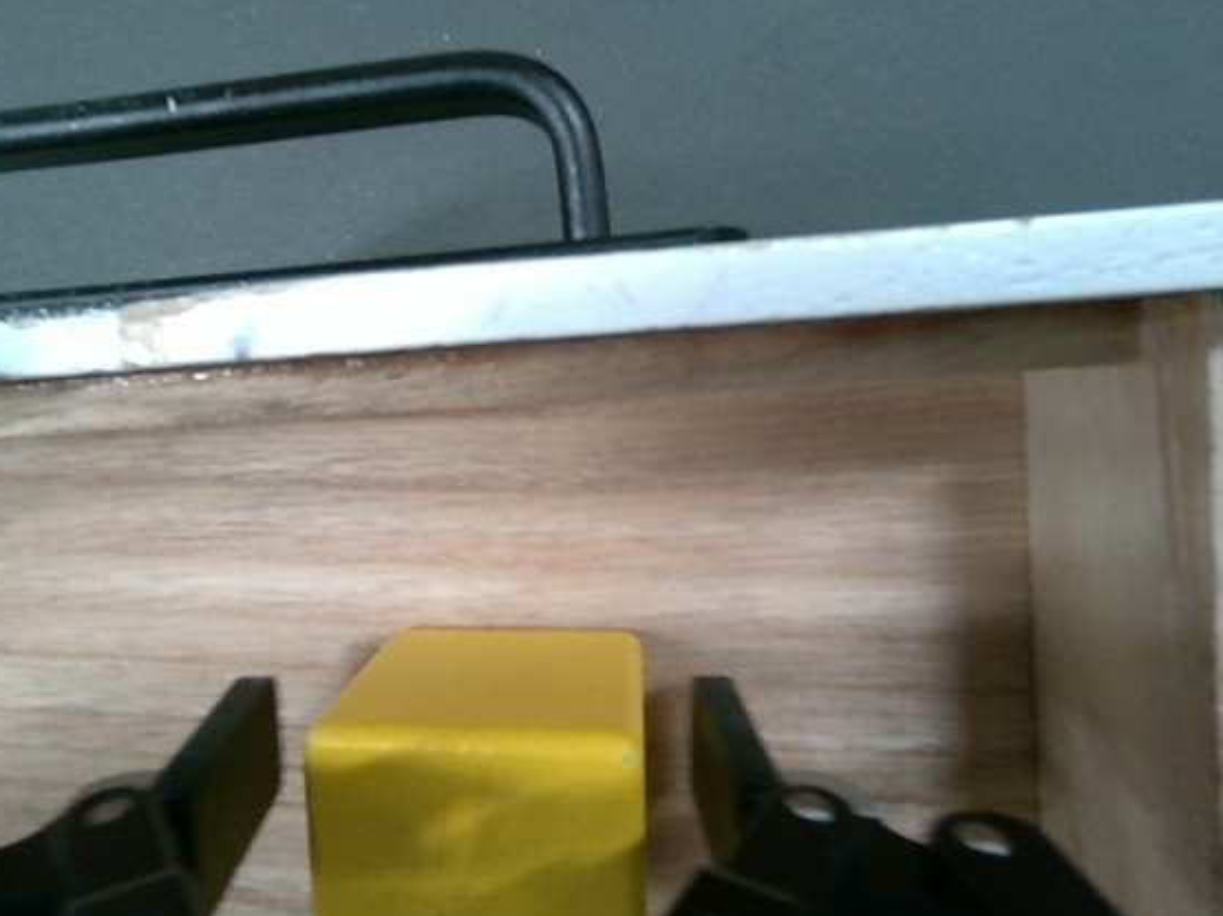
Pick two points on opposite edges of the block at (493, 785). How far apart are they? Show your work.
Real size ≈ 5.0 cm
Edges: (305, 785), (645, 785)
Size in the image = 645 - 305 = 340 px
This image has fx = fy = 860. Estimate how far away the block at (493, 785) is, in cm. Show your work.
Distance from the camera = focal length * real size / size in the image = 860 * 5.0 / 340 = 12.6 cm
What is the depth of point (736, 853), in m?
0.099
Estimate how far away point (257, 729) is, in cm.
14.6
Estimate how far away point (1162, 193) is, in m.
0.250
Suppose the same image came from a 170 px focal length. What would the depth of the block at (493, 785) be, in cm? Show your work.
Distance from the camera = focal length * real size / size in the image = 170 * 5.0 / 340 = 2.5 cm
